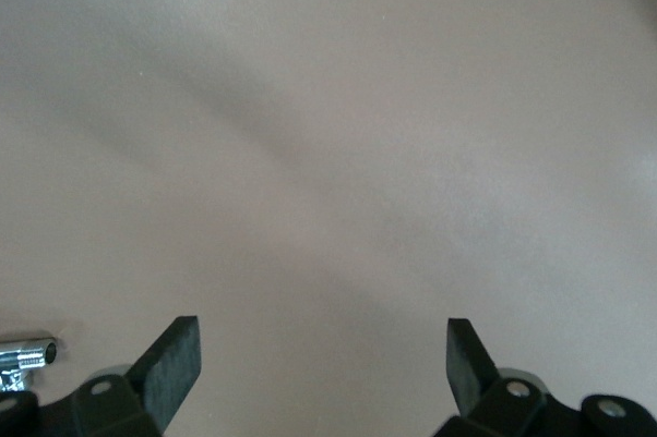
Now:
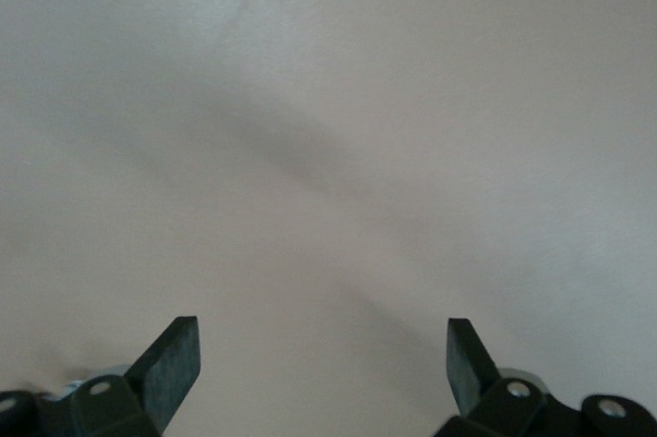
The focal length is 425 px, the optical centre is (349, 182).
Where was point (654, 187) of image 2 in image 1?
[525, 161]
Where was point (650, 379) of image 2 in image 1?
[512, 320]
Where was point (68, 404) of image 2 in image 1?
on the gripper
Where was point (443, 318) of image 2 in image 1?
[344, 274]
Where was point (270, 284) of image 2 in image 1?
[179, 244]
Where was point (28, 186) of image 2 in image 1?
out of view
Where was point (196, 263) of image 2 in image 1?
[101, 223]
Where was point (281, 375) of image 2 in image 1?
hidden
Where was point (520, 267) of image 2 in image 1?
[412, 228]
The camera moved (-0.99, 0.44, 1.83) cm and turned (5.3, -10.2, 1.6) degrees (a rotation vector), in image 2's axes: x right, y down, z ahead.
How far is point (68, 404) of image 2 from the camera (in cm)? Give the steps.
In image 1: it moves with the camera, so can't triangulate
Estimated depth ~ 10.3 cm
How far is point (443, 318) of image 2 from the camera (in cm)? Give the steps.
In image 1: (344, 274)
Lens distortion: small
Without the rotation = (344, 274) rotated by (-5.3, 10.2, -1.6) degrees = (424, 317)
Parallax in x = 424 - 443 = -19 px
Pixels from centre = 424 - 349 = 75 px
Depth = (focal length * move right - pixels from centre * move ahead) / parallax = (425 * (-0.99) - 75 * 1.83) / (-19) = (-420.75 - 137.25) / (-19) = -558 / (-19) = 29.4 cm
